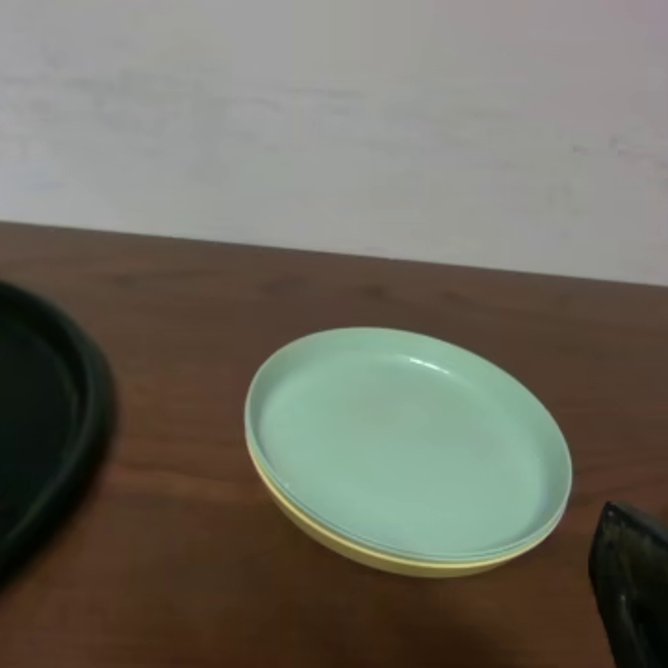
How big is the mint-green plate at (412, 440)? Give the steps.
Physical size ≈ 18.2 cm
Opposite edges: (245, 400), (565, 507)
Apparent size = √((565 - 245)² + (507 - 400)²) = 337 px
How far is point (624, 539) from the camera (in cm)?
8.7
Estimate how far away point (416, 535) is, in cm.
30.6
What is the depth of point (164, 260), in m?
0.569
